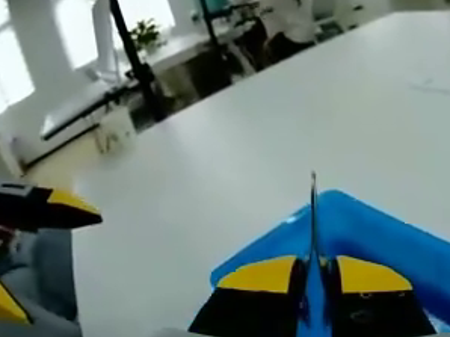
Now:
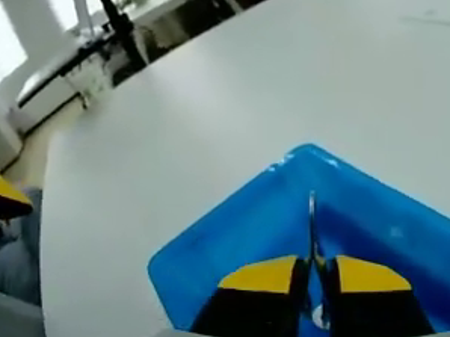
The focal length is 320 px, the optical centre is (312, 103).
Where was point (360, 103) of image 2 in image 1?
[368, 160]
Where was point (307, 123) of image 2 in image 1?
[324, 175]
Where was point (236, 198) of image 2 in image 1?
[278, 228]
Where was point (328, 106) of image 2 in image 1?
[341, 162]
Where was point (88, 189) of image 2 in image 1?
[121, 222]
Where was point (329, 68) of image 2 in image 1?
[342, 130]
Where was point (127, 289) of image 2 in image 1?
[169, 304]
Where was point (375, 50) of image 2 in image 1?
[380, 115]
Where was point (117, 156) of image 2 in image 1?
[148, 195]
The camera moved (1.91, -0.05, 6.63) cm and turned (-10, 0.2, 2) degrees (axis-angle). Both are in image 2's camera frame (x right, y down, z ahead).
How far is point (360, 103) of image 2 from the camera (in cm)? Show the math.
Same point in image 1: (368, 160)
Lens distortion: small
Without the rotation = (368, 160) rotated by (10, -0.2, -2) degrees = (367, 102)
Disparity in x = 367 - 360 = 7 px, too small to triangulate
Depth ~ 30.3 cm
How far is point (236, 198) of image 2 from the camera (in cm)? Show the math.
Same point in image 1: (278, 228)
Lens distortion: too large to triangulate
Depth ~ 17.0 cm
